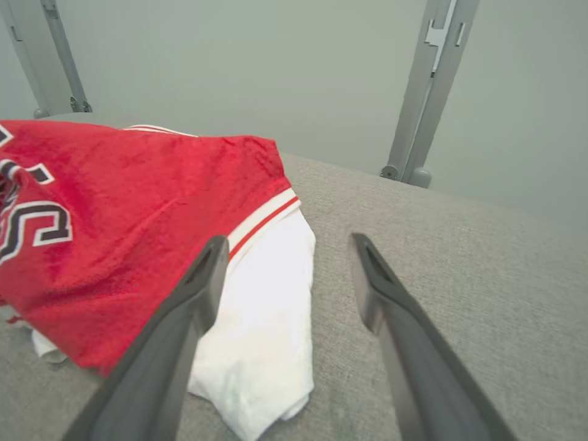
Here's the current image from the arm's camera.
please estimate depth for the garment near [130, 233]
Looks like 15.4 cm.

I need the actual distance from pixel [359, 394] to the garment near [130, 233], not the on-screen one.
About 14.4 cm, straight-line.

I'd like to know the distance between pixel [46, 380] and pixel [143, 60].
My estimate is 84.4 cm.

I'd like the distance from the camera to pixel [46, 380].
Somewhere near 14.8 cm.

Distance of pixel [334, 199] relative to pixel [57, 265]?
They're about 22.3 cm apart.

Depth of pixel [290, 18] from the viewer?
About 57.6 cm from the camera.

Work out which of pixel [143, 60] and pixel [57, 265] is closer to the camera.
Going with pixel [57, 265].

Is pixel [8, 257] more in the foreground than pixel [334, 199]? Return a boolean.
True

